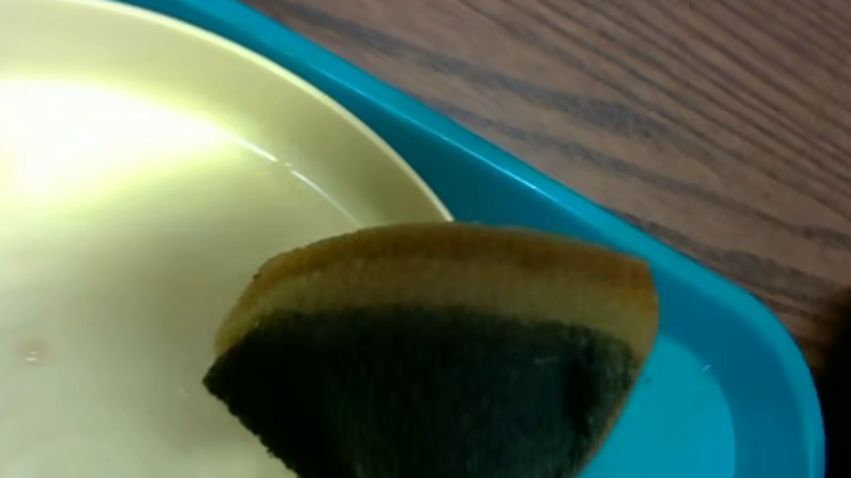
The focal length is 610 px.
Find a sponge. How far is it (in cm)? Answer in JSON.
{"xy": [439, 398], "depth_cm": 6.9}
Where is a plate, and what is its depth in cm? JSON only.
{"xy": [53, 367], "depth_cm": 11.7}
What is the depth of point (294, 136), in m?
0.118
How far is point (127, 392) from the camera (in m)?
0.121
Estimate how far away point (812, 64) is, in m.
0.161
